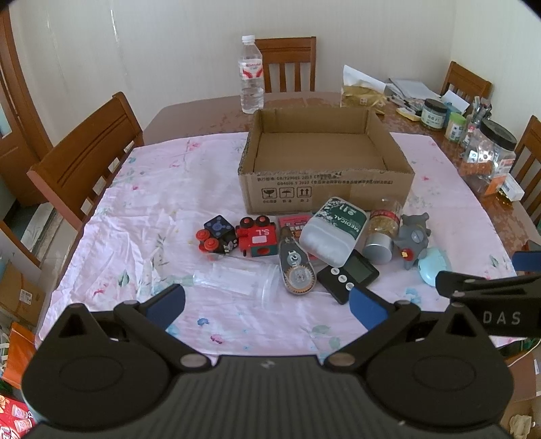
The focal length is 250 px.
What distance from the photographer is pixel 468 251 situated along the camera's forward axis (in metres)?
0.304

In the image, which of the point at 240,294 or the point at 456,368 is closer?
the point at 456,368

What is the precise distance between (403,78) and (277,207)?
1.483 m

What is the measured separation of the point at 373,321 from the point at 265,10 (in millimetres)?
1444

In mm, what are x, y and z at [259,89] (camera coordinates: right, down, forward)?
(-20, -364, 594)

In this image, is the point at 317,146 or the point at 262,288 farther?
the point at 317,146

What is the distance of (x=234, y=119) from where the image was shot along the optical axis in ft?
2.036

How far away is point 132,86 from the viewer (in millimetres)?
1208

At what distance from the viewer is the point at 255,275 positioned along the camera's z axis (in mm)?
313

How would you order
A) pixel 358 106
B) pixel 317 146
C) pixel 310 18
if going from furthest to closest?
pixel 310 18, pixel 358 106, pixel 317 146

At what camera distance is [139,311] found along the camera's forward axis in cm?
9.3

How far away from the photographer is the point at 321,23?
997 millimetres

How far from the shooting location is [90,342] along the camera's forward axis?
2.22 inches

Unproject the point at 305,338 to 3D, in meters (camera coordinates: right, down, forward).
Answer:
(0.042, 0.121, 0.255)

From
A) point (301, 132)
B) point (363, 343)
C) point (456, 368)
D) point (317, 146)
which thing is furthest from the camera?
point (301, 132)

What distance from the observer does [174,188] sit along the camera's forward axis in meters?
0.433

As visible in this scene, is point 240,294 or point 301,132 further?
point 301,132

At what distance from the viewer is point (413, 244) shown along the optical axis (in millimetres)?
278

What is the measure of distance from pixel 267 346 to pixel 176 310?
0.160 m

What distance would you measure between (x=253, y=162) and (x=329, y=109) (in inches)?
8.45

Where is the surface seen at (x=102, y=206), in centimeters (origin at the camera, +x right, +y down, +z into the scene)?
(-32.3, -4.1, 41.8)

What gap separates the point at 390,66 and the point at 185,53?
1195mm

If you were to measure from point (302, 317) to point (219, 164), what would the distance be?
32.8 cm
